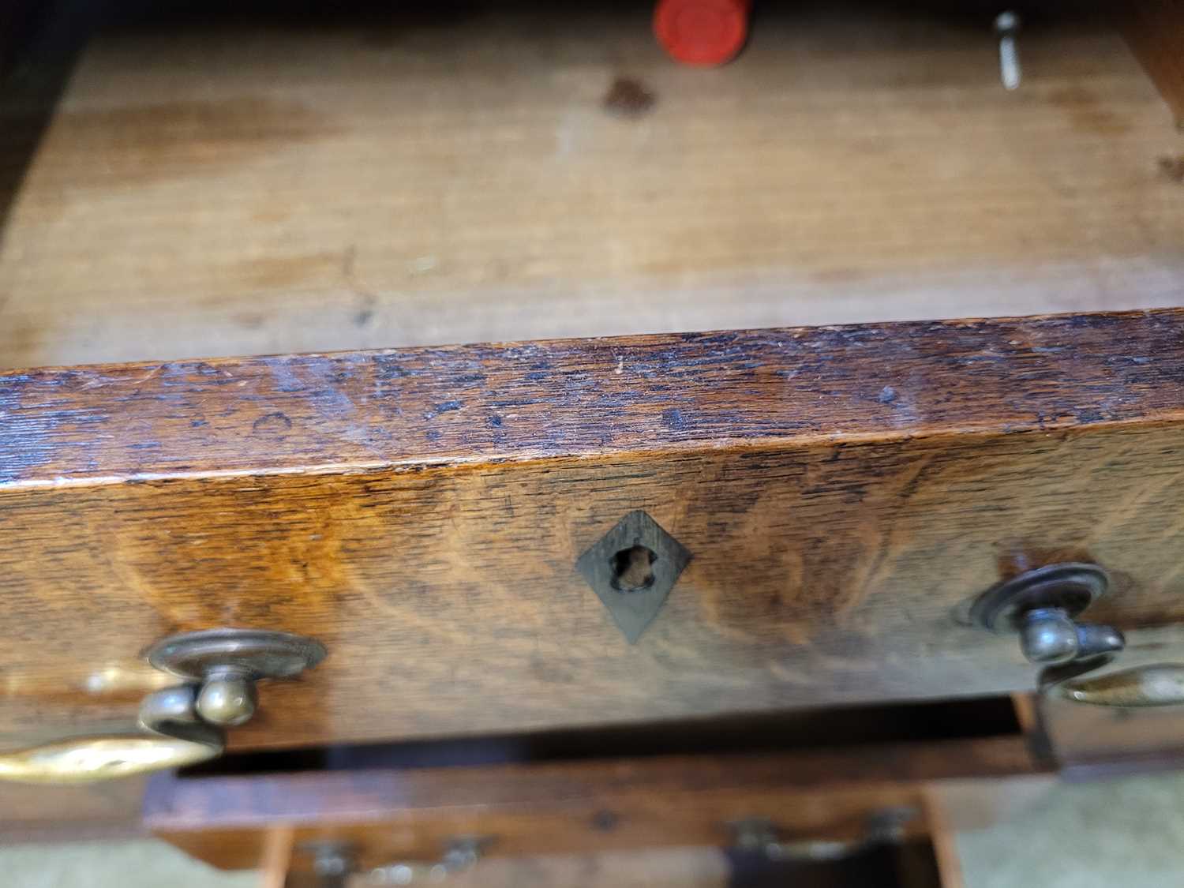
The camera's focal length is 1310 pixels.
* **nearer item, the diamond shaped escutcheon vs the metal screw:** The diamond shaped escutcheon
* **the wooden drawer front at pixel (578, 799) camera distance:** 0.518 m
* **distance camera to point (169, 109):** 0.485 m
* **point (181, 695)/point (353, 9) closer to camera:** Point (181, 695)
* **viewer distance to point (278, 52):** 0.508 m
